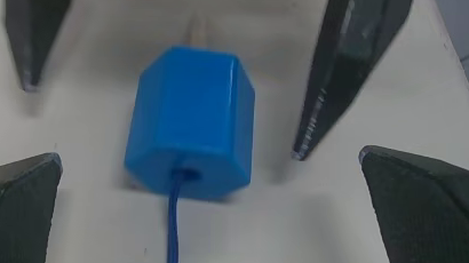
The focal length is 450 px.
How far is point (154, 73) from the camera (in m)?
0.118
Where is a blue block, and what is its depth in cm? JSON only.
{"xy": [196, 96], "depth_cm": 11.0}
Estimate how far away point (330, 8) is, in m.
0.118
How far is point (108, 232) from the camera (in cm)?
11.6
